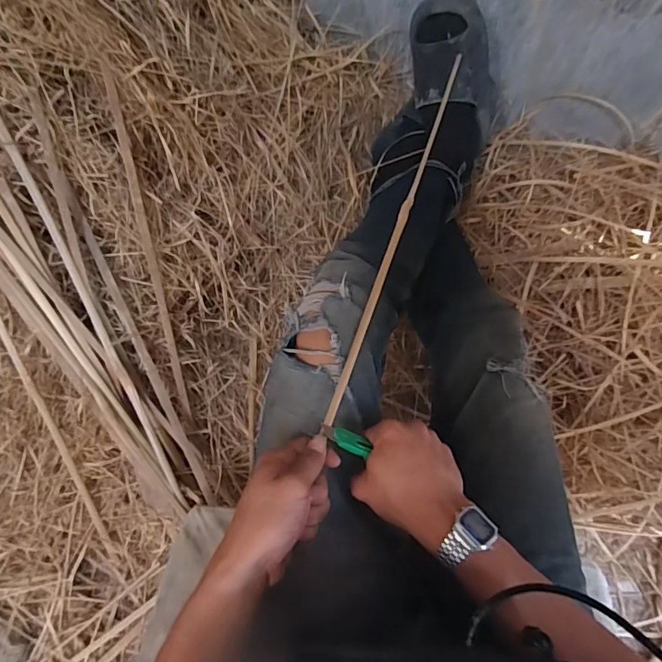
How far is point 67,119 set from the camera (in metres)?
0.638

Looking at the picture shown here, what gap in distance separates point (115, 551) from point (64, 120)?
0.642 metres

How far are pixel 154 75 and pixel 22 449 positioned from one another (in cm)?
59.6

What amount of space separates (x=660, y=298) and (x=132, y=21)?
866 millimetres

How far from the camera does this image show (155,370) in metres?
0.713

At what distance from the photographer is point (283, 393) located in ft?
1.605

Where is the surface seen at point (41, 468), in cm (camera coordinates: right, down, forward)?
(-45.1, 21.4, 74.2)

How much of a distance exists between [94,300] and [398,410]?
488 millimetres

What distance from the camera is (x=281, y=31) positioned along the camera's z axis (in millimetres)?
801

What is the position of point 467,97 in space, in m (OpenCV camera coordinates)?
(0.218, -0.371, 0.757)

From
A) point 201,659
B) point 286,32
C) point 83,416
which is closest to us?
point 201,659

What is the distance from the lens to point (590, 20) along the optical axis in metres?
0.696

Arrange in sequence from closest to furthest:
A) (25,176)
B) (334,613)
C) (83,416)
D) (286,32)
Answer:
1. (334,613)
2. (25,176)
3. (83,416)
4. (286,32)

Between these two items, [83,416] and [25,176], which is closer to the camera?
[25,176]

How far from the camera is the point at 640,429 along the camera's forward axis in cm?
71.9

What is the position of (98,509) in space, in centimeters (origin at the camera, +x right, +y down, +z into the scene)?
(-36.3, 27.8, 74.4)

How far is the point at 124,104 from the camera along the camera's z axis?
0.655 metres

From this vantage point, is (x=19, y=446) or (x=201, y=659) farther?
(x=19, y=446)

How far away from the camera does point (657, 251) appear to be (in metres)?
0.726

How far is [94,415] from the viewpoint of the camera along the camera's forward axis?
0.712m

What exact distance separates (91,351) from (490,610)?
1.975 feet

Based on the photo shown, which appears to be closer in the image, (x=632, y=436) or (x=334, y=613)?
(x=334, y=613)

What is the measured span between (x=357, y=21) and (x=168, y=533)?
3.035 ft
